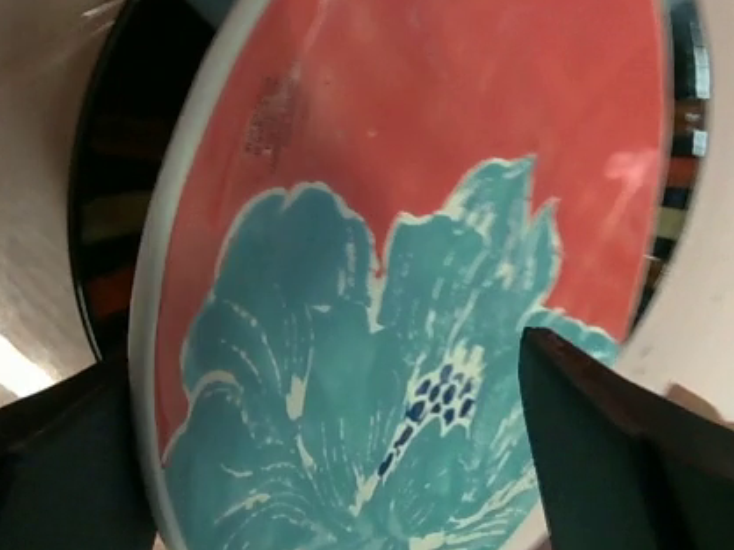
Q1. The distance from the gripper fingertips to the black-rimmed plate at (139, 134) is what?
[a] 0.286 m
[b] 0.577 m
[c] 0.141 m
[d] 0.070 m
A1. [d]

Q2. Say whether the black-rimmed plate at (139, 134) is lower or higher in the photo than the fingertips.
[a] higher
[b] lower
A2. [a]

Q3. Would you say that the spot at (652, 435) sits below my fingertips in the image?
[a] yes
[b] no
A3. [a]

